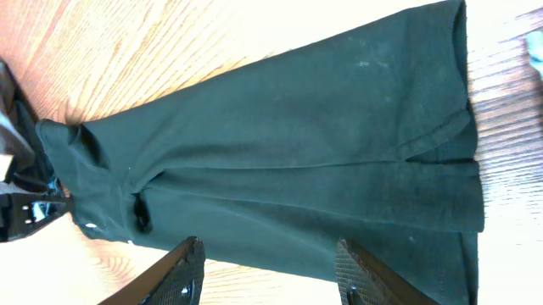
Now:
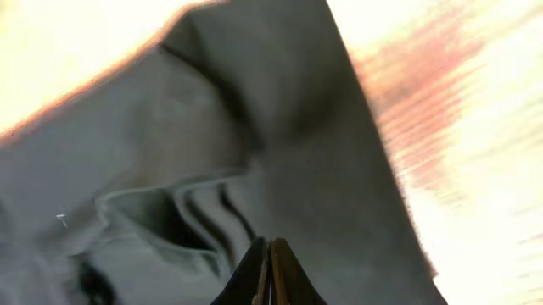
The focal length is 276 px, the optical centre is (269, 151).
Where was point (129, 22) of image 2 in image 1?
[213, 59]
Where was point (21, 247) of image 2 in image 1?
[125, 173]
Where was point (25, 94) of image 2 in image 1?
[148, 83]
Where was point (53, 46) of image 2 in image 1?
[169, 60]
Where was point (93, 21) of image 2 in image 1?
[194, 53]
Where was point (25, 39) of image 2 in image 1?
[155, 53]
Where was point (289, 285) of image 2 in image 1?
on the gripper
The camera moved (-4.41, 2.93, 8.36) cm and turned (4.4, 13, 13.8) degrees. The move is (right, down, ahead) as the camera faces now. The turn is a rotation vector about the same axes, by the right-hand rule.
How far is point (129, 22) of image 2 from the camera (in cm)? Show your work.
In image 1: (213, 59)
Lens distortion: small
With the camera's turn undone = (213, 59) rotated by (-4.4, -13, -13.8) degrees = (126, 100)
Disparity in y = 100 - 22 = 78 px
Pixels from centre = 100 - 151 = -51 px
Depth = (focal length * move down - pixels from centre * move ahead) / disparity = (276 * 2.93 - (-51) * 8.36) / 78 = (808.68 - (-426.36)) / 78 = 1235.04 / 78 = 15.8 cm
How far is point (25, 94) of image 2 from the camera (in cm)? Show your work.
In image 1: (148, 83)
Lens distortion: small
With the camera's turn undone = (148, 83) rotated by (-4.4, -13, -13.8) degrees = (54, 140)
Disparity in y = 140 - 94 = 46 px
Pixels from centre = 140 - 151 = -11 px
Depth = (focal length * move down - pixels from centre * move ahead) / disparity = (276 * 2.93 - (-11) * 8.36) / 46 = (808.68 - (-91.96)) / 46 = 900.64 / 46 = 19.6 cm
